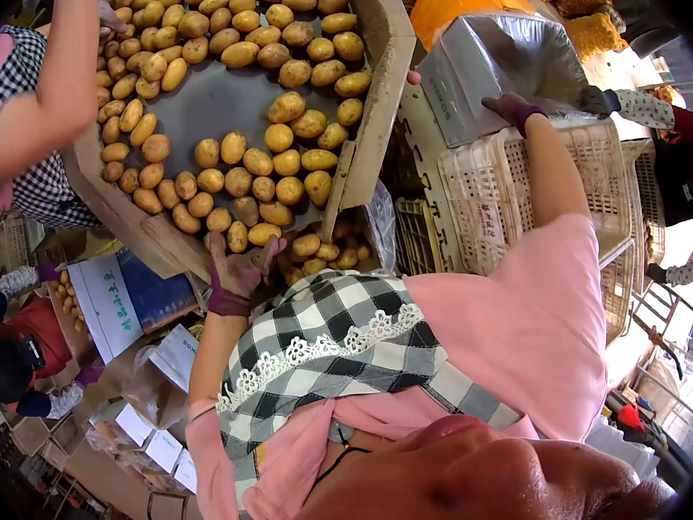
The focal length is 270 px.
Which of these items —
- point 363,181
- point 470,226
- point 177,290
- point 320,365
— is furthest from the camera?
point 177,290

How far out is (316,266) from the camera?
1.978 ft

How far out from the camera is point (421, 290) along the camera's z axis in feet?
0.846

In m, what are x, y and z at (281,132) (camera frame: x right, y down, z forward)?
(-0.100, -0.199, 0.376)

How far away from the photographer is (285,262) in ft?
1.995

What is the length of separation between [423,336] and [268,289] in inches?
20.85

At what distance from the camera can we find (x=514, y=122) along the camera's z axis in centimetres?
34.1

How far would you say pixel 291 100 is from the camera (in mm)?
343

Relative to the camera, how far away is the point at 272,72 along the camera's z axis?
0.345m

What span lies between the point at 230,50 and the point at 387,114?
0.266 metres

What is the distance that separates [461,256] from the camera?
716mm

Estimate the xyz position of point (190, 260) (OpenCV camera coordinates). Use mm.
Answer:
(-249, 1, 377)

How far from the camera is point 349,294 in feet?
0.870

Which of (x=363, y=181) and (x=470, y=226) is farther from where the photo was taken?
(x=470, y=226)

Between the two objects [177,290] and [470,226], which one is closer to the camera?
[470,226]

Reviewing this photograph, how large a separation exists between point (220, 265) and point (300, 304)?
17.4 cm

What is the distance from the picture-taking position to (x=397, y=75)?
300mm

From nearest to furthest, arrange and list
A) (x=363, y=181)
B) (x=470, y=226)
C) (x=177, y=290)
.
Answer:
(x=363, y=181), (x=470, y=226), (x=177, y=290)

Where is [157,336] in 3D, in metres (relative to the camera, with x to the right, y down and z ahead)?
(-0.932, 0.381, 1.041)

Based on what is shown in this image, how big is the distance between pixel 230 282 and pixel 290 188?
0.176 m

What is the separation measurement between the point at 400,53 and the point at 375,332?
1.174ft

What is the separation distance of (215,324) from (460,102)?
63.5 cm
